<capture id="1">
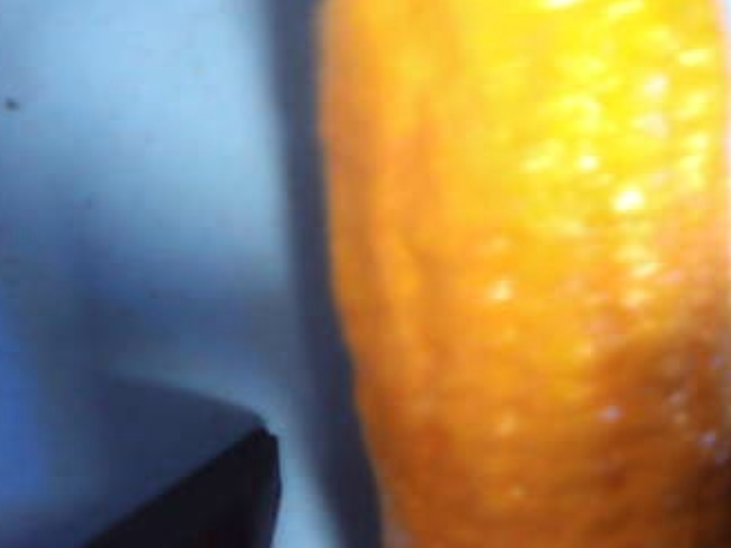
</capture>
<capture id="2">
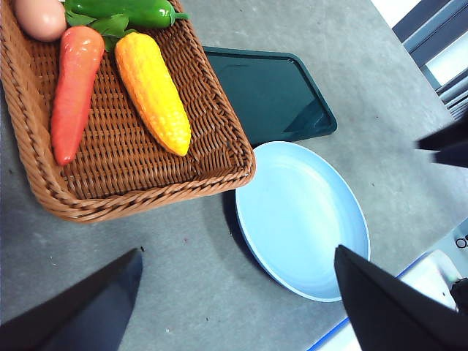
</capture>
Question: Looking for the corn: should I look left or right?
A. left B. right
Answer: A

